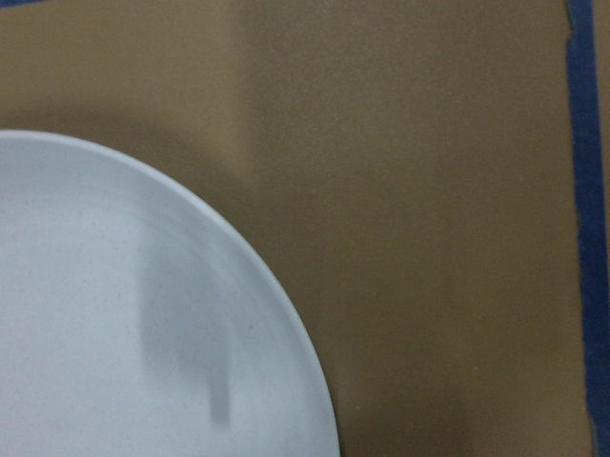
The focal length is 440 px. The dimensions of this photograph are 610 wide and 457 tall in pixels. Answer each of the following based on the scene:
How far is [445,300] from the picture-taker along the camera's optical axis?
0.17 m

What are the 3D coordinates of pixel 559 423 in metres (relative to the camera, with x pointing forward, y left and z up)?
(0.172, -0.100, -0.077)

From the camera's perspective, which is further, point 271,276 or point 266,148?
point 266,148

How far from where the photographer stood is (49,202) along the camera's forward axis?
0.17 metres

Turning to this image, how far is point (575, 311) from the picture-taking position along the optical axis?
17.0 cm

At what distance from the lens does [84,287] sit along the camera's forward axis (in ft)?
0.59

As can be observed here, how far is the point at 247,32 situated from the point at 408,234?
10.4 cm

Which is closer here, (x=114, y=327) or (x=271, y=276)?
(x=271, y=276)

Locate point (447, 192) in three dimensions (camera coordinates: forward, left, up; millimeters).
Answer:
(172, -56, 13)

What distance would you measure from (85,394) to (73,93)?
0.13 m

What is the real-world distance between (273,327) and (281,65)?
104 mm

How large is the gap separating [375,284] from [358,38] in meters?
0.10

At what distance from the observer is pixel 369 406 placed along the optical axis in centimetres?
18.0

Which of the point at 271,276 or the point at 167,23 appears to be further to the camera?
the point at 167,23

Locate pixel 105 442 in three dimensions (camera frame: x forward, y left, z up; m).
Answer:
(0.182, 0.083, -0.090)

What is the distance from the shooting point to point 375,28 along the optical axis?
0.567ft

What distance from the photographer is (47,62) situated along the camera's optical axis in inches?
7.36

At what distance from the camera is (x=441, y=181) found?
17.2 centimetres

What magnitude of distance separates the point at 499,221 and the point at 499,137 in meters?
0.03

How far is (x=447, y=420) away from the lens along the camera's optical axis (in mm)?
177

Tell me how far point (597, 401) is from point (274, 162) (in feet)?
0.52
